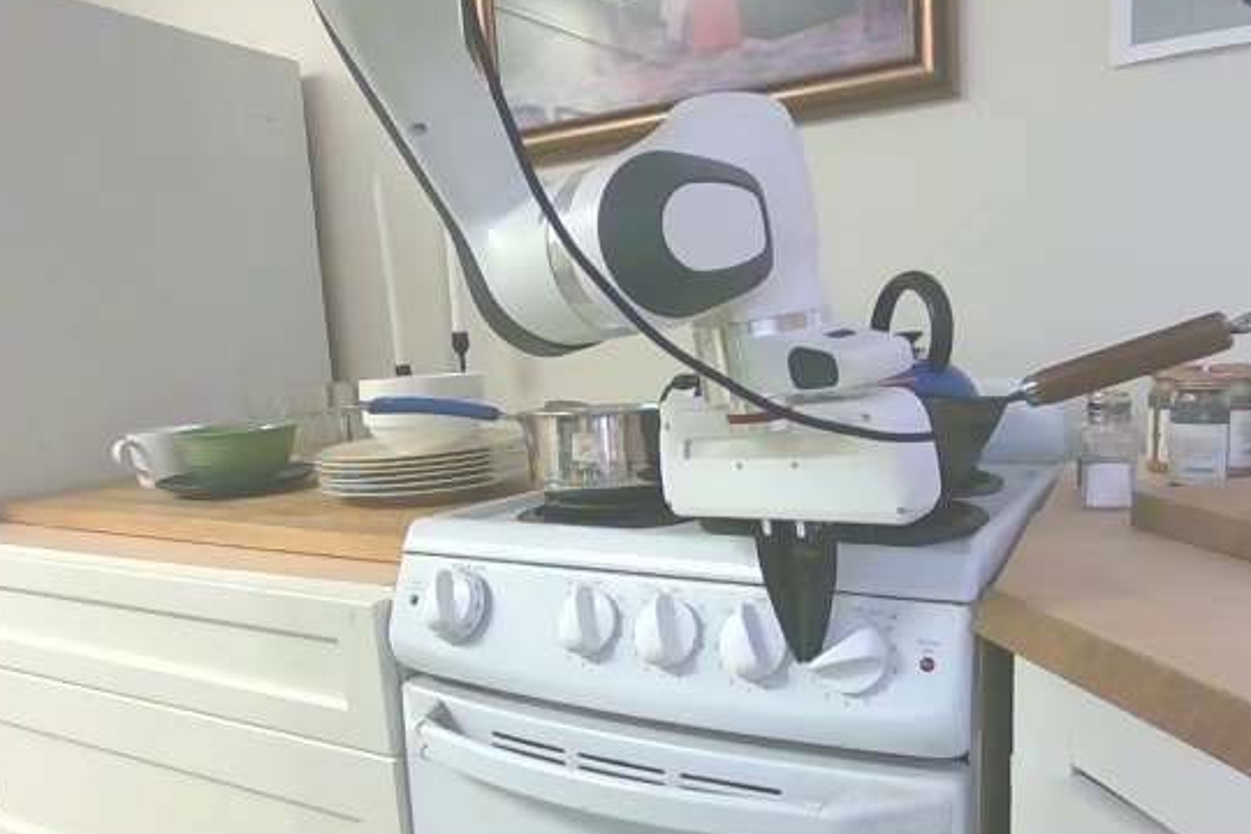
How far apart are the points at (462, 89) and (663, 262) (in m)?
0.17
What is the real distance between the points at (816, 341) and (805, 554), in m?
0.13
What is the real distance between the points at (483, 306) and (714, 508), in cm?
19.6
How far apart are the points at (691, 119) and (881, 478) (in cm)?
22.4
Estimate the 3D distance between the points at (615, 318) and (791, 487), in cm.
15.4
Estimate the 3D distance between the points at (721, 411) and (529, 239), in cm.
16.3
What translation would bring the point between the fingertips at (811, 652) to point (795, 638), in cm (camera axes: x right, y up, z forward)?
-1.1, 1.1, -0.7
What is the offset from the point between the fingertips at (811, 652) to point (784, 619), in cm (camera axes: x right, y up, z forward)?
-1.8, 2.2, -0.4
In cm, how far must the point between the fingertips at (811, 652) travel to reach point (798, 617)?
3.0
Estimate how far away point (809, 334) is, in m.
0.53
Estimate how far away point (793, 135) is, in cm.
53.2
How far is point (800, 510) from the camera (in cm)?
55.4
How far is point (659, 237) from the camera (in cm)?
44.8
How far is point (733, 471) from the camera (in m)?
0.59
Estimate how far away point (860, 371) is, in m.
0.49
